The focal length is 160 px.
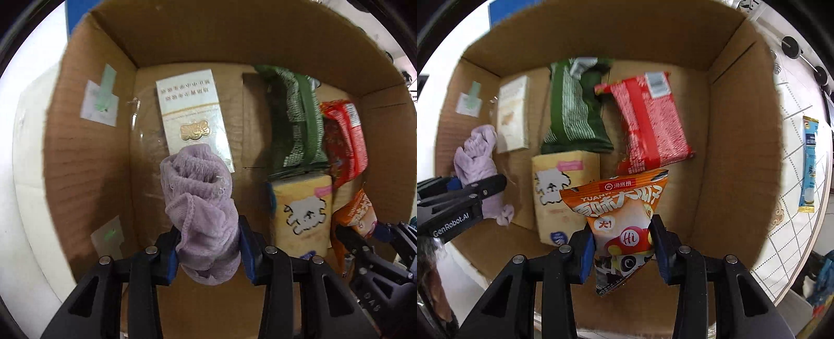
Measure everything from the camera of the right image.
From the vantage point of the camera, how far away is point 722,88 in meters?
0.12

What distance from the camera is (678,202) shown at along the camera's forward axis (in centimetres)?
17.1

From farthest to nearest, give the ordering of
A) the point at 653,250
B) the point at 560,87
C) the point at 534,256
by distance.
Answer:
the point at 534,256, the point at 560,87, the point at 653,250

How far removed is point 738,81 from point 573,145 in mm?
166

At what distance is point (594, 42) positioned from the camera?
12.6 cm

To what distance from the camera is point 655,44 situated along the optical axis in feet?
0.40

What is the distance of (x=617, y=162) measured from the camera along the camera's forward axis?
173mm

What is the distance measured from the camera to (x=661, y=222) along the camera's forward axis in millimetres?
101

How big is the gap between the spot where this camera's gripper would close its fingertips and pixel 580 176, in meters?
0.06

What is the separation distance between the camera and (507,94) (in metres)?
0.16

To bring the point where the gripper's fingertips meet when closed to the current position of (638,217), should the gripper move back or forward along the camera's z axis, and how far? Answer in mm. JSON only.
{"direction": "back", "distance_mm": 34}

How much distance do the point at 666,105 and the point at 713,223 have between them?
11.6 cm

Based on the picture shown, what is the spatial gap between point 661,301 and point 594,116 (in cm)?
18.8

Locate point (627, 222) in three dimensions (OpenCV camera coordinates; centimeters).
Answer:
(0.2, 2.8, 9.4)

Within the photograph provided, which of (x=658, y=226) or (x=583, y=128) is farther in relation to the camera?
(x=583, y=128)

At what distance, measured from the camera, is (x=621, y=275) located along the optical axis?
9.4 cm

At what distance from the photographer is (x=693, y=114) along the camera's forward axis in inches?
6.21

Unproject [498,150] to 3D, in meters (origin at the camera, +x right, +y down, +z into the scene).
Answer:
(-0.178, -0.037, 0.173)

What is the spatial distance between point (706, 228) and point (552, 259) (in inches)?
5.35

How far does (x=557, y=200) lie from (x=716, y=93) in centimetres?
19.6

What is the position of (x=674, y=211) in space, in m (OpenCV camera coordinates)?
(0.057, 0.039, 0.172)

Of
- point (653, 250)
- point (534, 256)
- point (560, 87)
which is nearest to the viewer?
point (653, 250)

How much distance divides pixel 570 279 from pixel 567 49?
216 millimetres

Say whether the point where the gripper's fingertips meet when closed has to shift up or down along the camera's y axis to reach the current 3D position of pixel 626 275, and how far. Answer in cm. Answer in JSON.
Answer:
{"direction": "down", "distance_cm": 3.1}

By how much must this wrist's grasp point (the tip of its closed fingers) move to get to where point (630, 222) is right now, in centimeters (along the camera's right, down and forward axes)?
(0.3, -0.9, -3.5)

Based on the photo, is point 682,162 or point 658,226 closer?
point 658,226

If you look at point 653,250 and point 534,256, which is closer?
point 653,250
